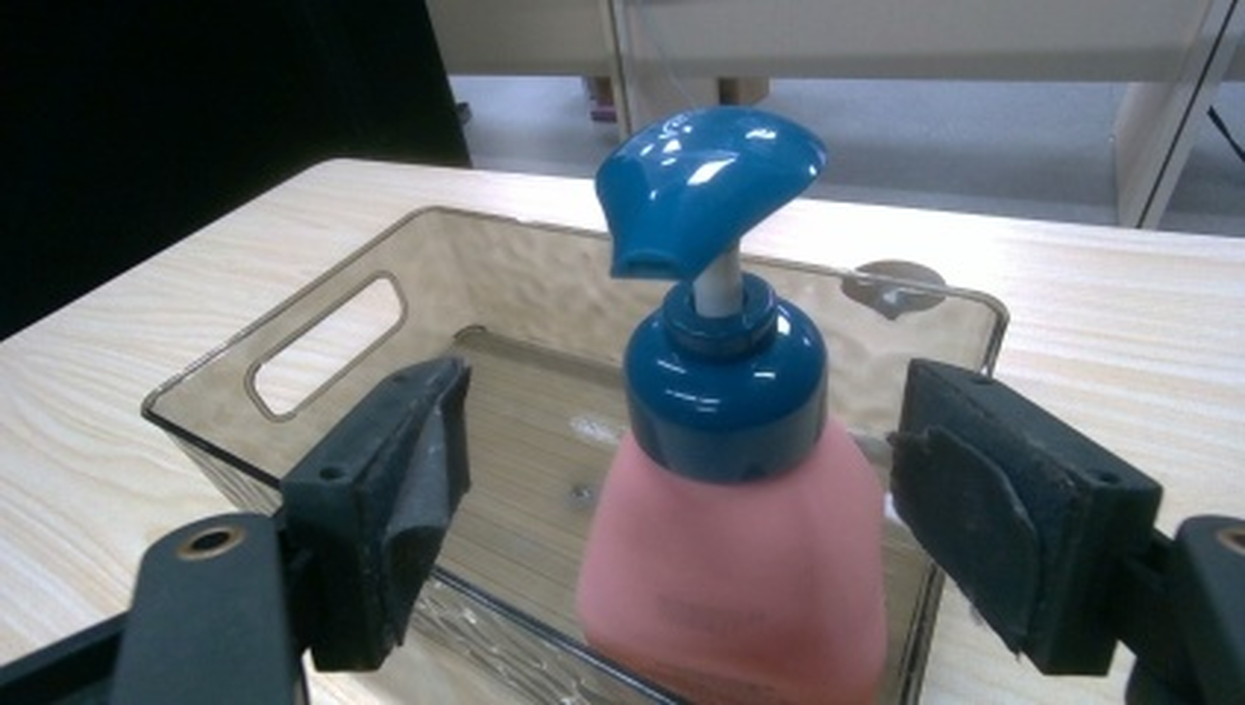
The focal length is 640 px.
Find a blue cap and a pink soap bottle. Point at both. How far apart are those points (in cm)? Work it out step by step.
Blue cap: pixel (723, 371), depth ≈ 10.8 cm
Pink soap bottle: pixel (732, 568), depth ≈ 11.8 cm
Difference in the image plane ≈ 3.7 cm
Depth difference = 11.8 - 10.8 = 1.0 cm
Total distance = √(difference in the image plane² + depth difference²) = √(3.7² + 1.0²) = 3.8 cm
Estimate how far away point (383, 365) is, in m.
0.316
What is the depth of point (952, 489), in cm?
8.4
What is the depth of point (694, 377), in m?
0.109
